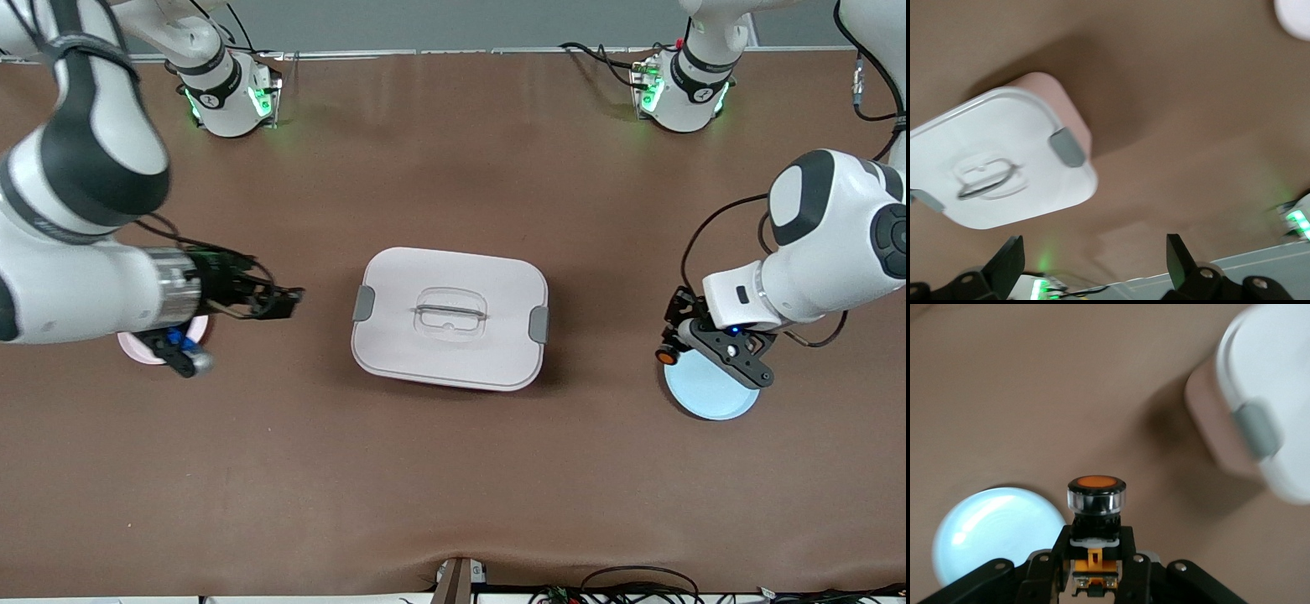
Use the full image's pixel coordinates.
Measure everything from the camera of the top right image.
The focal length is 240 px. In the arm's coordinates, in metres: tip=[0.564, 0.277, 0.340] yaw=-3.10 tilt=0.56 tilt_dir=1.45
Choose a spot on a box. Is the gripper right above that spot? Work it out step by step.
Box: pixel (1004, 156)
Where the gripper would land: (1121, 66)
Offset right in the image ≈ -0.174 m
Offset up in the image ≈ -0.091 m
Image right, in the arm's axes = (cos(yaw), sin(yaw)) = (cos(-3.10), sin(-3.10)) = (-0.999, -0.042)
Image up, in the arm's axes = (-sin(yaw), cos(yaw)) = (0.042, -0.999)
Move = offset right × image right + offset up × image up = -0.174 × (-0.999, -0.042) + (-0.091) × (0.042, -0.999) = (0.170, 0.098) m
Goal = tip + move = (0.564, 0.277) + (0.170, 0.098) = (0.734, 0.375) m
Length of the move = √(0.170² + 0.098²) = 0.196 m
Lined up (within 0.02 m)? 0.196 ≥ 0.02, so no
